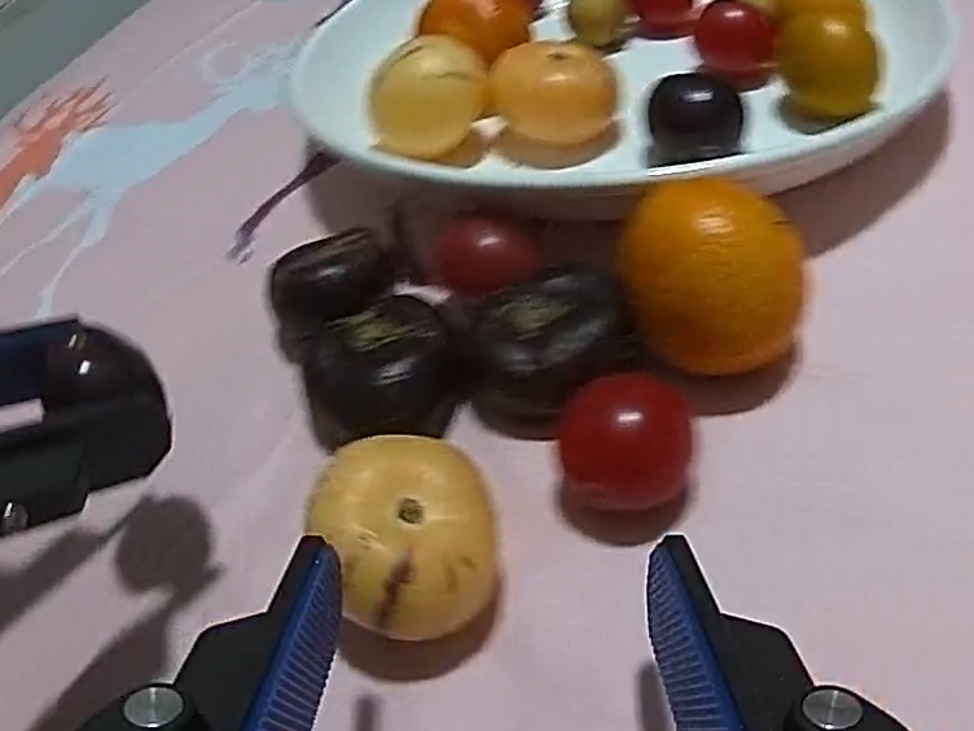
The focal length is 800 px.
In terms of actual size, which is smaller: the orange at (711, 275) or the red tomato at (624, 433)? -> red tomato
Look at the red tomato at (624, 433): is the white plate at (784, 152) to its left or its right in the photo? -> right
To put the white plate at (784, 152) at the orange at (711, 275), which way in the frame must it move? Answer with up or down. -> down
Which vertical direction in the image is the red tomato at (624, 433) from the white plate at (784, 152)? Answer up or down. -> down
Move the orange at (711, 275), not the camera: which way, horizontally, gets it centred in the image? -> left
